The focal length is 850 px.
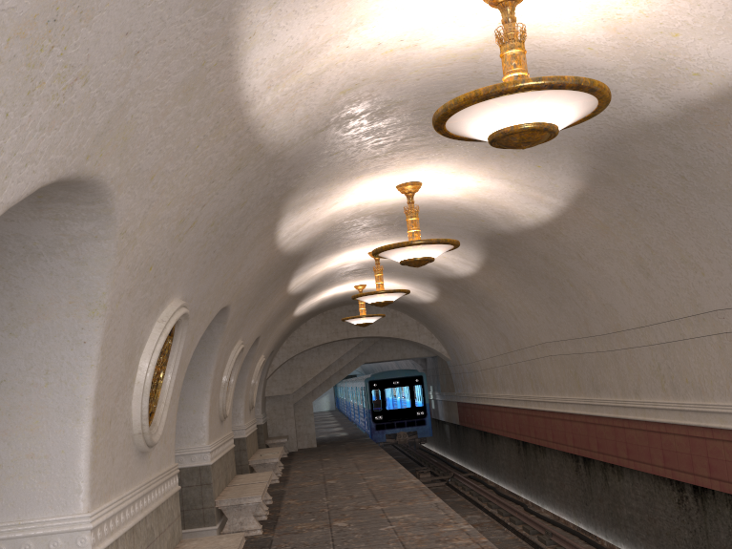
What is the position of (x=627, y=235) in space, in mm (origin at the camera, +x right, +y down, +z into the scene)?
(2770, -413, 8947)

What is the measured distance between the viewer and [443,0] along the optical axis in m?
4.95

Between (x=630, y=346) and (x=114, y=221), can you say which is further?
(x=630, y=346)

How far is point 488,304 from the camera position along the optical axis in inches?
634

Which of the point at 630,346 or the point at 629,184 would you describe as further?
the point at 630,346

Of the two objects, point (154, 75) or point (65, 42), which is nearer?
point (65, 42)

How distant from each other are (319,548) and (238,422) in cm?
758

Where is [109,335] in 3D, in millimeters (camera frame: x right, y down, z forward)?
(-1546, 369, 5107)

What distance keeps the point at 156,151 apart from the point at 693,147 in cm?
434

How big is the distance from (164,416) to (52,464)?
207cm

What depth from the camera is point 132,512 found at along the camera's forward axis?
241 inches

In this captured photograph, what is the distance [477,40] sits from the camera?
5681mm

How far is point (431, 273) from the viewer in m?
16.4

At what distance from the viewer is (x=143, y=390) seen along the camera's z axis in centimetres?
620

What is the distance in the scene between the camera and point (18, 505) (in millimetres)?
5005

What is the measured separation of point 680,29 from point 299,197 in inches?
158

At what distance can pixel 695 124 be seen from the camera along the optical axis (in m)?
6.33

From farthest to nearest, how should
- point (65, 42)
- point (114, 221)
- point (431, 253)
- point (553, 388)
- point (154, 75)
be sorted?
point (553, 388), point (431, 253), point (114, 221), point (154, 75), point (65, 42)

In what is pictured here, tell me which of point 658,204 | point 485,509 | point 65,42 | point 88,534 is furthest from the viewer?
point 485,509

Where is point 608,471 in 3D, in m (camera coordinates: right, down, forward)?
(3.63, 2.95, 12.57)

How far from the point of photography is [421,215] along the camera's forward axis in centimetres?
1155

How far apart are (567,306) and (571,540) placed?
3.46 meters

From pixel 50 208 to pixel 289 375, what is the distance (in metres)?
20.6
